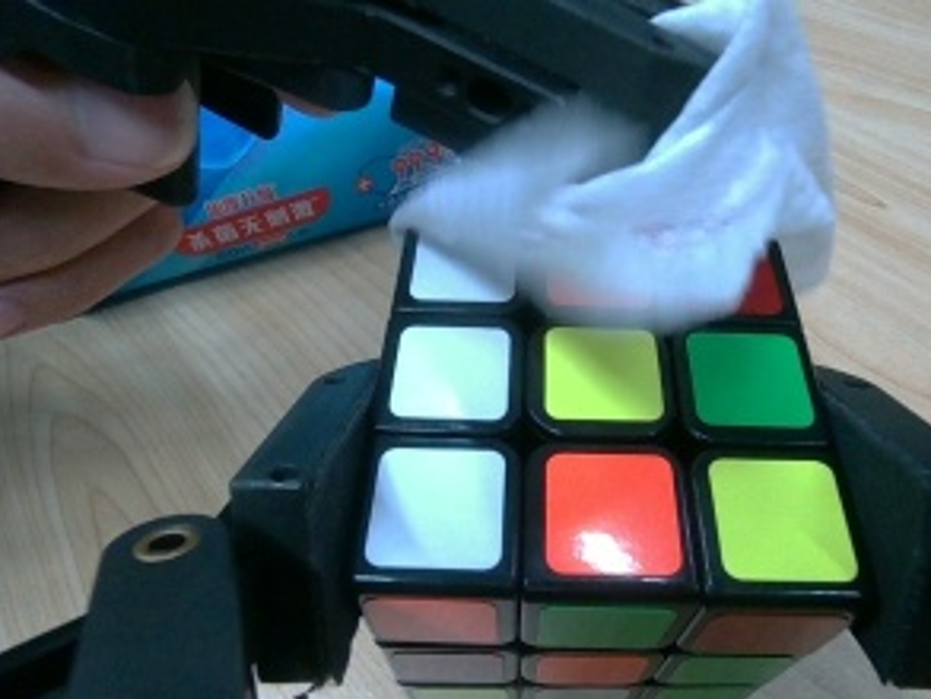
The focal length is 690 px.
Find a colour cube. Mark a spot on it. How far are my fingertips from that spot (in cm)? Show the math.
Where the fingertips would meet: pixel (571, 421), depth ~ 11.2 cm
Colour cube: pixel (602, 478), depth ~ 8.1 cm
Ahead = object depth - fingertip depth = 8.1 - 11.2 = -3.1 cm
Right of the fingertips ~ 0.1 cm
Down from the fingertips ~ 0.5 cm
Total distance = sqrt(ahead**2 + right**2 + down**2) = sqrt((-3.1)**2 + 0.1**2 + 0.5**2) = 3.1 cm
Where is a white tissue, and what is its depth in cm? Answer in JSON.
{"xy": [640, 176], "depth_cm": 8.1}
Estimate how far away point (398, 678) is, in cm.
9.6
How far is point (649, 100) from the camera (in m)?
0.08
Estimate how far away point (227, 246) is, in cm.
25.9
